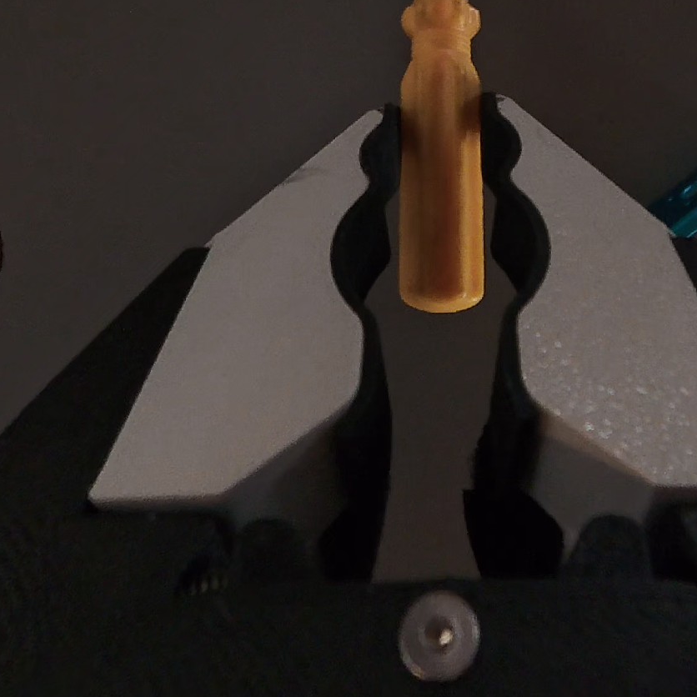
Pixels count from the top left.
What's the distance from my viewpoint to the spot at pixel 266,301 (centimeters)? 8.9 centimeters
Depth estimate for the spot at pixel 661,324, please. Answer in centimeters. 7.9 centimeters
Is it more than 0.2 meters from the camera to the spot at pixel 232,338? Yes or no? no
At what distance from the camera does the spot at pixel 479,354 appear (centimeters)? 18.3 centimeters
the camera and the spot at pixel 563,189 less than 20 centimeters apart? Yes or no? yes
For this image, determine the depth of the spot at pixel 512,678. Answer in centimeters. 5.5 centimeters
